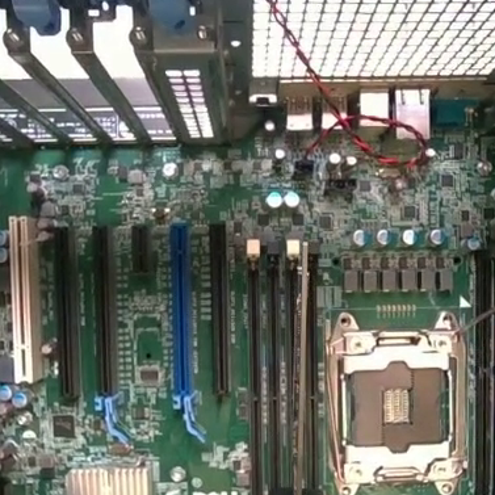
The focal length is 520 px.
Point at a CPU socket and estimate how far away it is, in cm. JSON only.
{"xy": [393, 406], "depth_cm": 28.7}
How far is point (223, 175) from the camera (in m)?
0.28
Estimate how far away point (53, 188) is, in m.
0.28
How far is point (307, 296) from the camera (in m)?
0.28
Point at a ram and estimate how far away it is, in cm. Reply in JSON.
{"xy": [303, 382], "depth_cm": 28.3}
